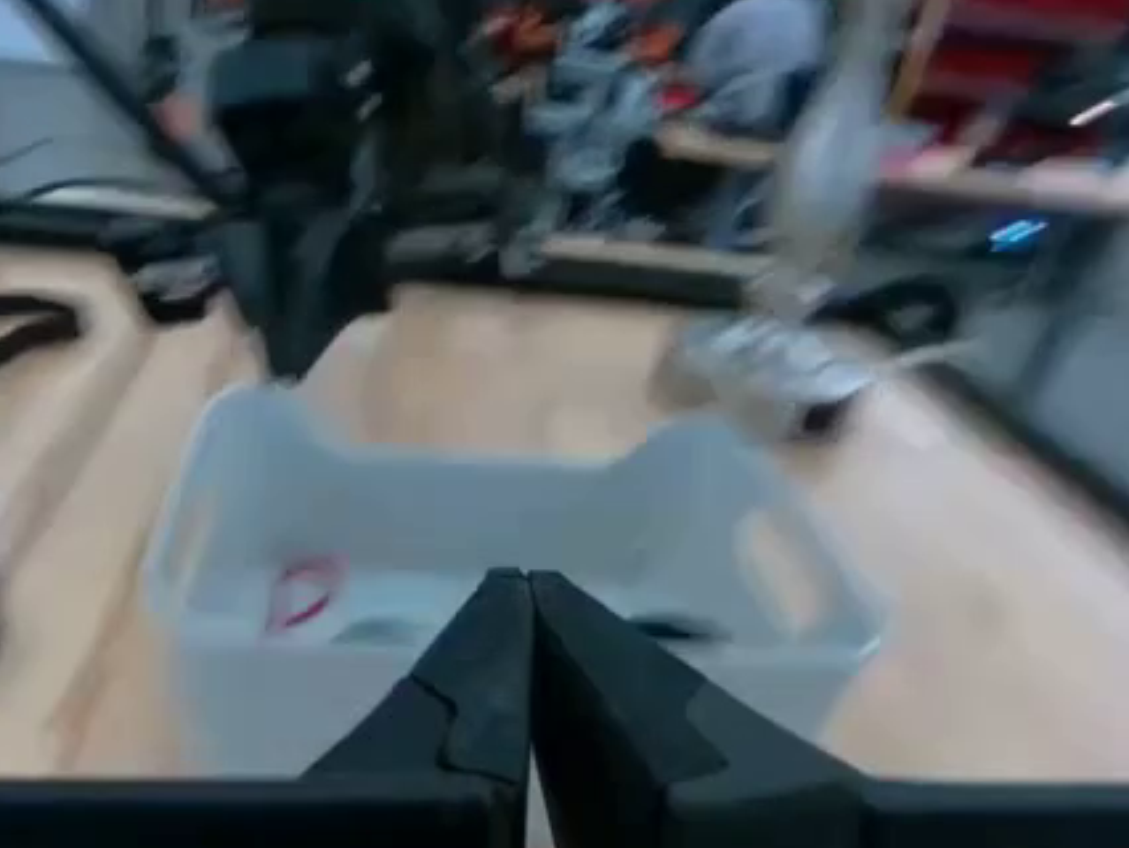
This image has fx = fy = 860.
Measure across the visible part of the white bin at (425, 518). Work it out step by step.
True size ~ 18.8 cm
Edges: (144, 581), (854, 581)
Apparent size = 854 - 144 = 710 px
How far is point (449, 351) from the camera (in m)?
0.530
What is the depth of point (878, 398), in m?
0.543
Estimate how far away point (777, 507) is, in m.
0.274
